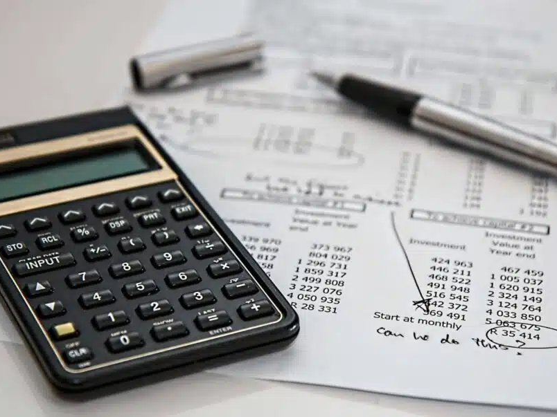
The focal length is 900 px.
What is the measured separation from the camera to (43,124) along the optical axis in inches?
20.6

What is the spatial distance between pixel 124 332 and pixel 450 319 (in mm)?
155

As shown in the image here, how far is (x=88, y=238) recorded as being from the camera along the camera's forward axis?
0.44 m

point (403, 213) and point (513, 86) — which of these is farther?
point (513, 86)

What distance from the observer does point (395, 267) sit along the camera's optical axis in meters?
0.47

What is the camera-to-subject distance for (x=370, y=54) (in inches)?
26.5

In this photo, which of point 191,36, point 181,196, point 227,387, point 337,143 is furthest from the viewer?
point 191,36

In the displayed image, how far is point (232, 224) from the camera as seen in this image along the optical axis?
0.50m

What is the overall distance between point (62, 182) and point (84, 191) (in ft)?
0.05

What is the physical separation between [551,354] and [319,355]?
0.11 meters

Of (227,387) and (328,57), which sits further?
(328,57)

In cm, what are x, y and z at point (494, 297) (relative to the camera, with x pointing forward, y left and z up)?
(45, -11, -4)

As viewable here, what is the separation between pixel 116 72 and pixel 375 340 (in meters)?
0.31

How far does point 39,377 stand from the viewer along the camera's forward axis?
397 mm

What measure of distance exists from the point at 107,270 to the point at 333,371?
0.12 meters

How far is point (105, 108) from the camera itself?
1.96ft

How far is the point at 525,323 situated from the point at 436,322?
0.14 ft

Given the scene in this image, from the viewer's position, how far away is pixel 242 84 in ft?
2.07

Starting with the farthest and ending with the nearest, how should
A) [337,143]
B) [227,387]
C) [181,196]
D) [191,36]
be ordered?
1. [191,36]
2. [337,143]
3. [181,196]
4. [227,387]

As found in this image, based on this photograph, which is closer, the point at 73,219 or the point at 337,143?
the point at 73,219

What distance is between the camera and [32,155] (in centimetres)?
50

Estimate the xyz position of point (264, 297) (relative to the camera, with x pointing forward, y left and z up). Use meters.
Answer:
(0.41, 0.01, -0.04)

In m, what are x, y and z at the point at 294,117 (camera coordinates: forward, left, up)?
(0.60, -0.01, 0.06)
